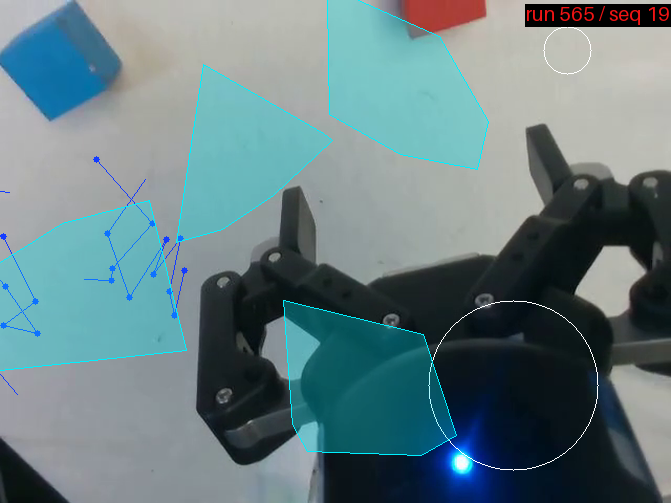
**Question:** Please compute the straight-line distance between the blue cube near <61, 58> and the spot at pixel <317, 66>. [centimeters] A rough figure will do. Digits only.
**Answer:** 17

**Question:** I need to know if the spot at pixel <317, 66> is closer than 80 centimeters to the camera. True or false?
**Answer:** true

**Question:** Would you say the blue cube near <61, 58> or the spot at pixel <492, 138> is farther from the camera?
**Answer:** spot at pixel <492, 138>

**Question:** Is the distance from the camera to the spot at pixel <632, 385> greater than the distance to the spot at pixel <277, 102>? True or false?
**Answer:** true

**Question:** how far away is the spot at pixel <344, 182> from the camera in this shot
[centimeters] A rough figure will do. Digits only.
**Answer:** 53

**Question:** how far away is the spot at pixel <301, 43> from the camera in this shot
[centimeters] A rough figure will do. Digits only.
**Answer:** 46

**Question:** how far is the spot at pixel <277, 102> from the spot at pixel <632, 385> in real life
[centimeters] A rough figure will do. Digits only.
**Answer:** 49

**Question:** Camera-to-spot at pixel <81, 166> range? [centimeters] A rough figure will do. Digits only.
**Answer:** 50

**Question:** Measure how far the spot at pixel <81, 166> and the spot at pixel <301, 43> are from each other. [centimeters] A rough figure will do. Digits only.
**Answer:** 20

